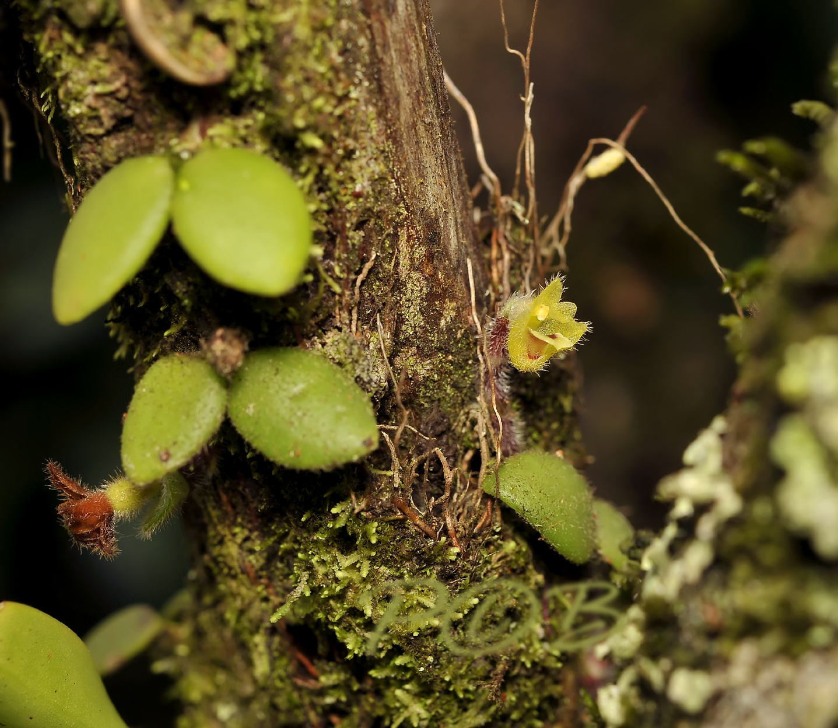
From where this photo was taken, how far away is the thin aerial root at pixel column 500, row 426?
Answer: 7.7cm.
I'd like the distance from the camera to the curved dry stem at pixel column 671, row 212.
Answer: 8.1cm.
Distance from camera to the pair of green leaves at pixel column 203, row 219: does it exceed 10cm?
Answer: No.
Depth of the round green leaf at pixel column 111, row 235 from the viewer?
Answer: 6.2cm.
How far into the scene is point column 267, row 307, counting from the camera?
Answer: 6.8cm.
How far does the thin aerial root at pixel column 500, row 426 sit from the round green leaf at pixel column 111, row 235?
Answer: 3.1cm.
